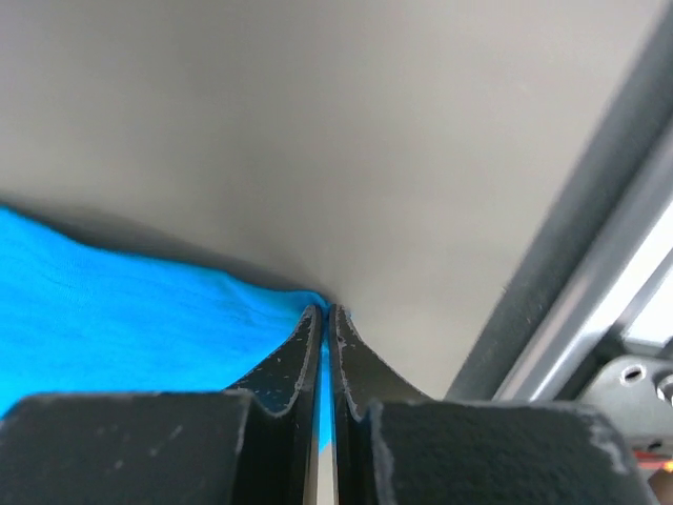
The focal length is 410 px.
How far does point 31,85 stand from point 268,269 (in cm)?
8.4

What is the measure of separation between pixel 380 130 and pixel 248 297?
71 millimetres

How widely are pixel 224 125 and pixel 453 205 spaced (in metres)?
0.075

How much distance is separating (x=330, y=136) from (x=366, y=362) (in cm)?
6.6

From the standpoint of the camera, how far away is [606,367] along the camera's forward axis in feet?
0.550

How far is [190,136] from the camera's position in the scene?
4.63 inches

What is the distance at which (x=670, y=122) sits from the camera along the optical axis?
13.6cm

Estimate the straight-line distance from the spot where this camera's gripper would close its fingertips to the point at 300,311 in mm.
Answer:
9

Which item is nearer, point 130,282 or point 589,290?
point 130,282

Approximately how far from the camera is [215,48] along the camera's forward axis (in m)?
0.107

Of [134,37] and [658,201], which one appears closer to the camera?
[134,37]

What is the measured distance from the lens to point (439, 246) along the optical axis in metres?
0.142

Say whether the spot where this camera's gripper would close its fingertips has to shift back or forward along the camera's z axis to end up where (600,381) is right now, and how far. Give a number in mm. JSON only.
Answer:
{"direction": "forward", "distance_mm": 23}

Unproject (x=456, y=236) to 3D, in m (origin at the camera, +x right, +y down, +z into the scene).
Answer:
(0.041, -0.007, 0.141)

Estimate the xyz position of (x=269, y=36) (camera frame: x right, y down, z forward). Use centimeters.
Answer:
(-1.7, -5.7, 10.6)

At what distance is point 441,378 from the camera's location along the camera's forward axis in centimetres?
17.6

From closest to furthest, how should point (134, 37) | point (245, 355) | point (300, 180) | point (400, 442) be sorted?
point (400, 442)
point (134, 37)
point (300, 180)
point (245, 355)

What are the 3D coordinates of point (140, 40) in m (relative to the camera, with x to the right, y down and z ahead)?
(-0.050, -0.055, 0.104)

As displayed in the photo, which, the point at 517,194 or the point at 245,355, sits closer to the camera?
the point at 517,194

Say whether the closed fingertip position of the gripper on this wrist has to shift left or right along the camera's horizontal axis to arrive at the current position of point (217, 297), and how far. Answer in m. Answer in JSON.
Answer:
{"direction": "left", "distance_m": 0.038}

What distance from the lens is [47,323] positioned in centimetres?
14.4

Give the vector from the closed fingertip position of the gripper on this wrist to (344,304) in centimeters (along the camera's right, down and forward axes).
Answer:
(0.7, -0.2, 0.4)

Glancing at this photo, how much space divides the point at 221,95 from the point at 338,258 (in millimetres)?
63

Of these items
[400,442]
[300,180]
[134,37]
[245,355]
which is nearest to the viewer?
[400,442]

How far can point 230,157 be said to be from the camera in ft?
0.399

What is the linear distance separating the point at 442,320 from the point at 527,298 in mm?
43

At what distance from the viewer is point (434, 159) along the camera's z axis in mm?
126
